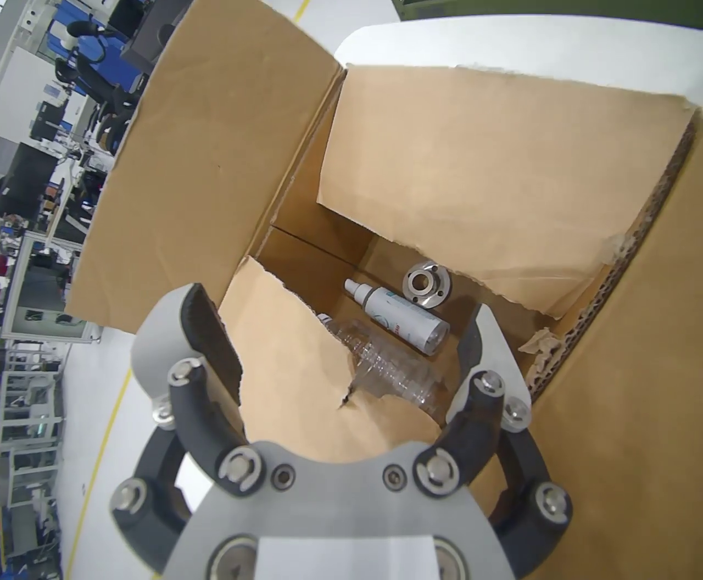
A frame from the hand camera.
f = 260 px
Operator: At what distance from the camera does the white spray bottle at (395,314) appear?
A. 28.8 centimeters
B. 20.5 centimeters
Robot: A
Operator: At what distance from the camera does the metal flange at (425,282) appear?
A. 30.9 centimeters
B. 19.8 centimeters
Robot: A
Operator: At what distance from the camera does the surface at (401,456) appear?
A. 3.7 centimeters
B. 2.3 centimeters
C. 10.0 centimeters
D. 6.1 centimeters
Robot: D
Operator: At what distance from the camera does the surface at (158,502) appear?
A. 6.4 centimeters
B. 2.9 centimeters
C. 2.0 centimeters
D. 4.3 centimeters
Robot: A
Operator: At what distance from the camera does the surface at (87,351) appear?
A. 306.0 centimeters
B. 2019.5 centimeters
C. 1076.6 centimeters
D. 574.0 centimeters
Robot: A
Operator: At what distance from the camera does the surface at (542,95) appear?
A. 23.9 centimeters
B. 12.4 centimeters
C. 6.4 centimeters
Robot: B
